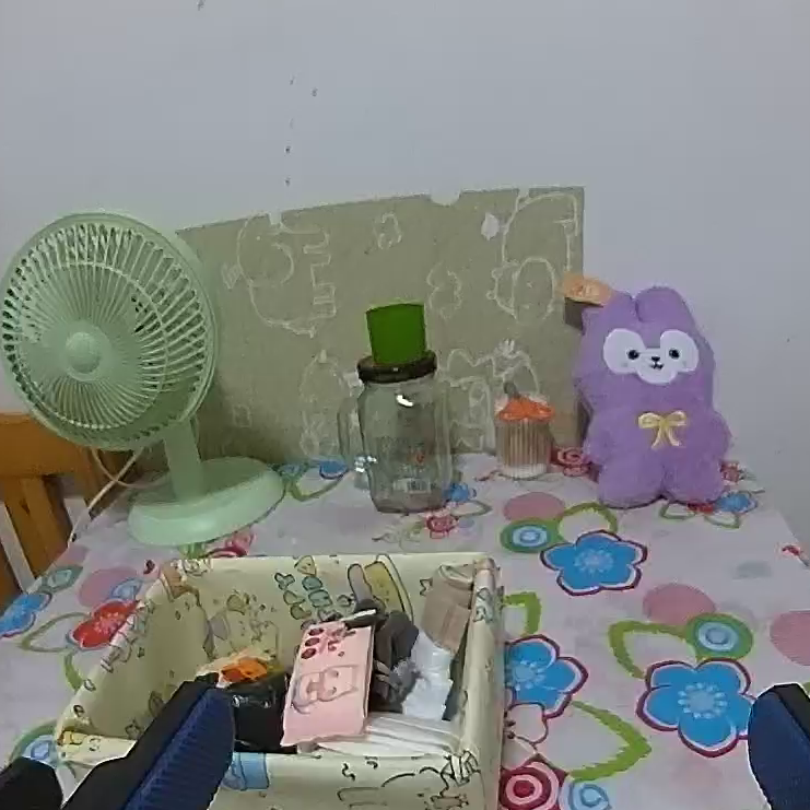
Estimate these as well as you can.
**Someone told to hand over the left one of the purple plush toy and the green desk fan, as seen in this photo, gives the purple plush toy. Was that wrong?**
Yes.

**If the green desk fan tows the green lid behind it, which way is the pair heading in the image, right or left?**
Left.

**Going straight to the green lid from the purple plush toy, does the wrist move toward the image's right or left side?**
Left.

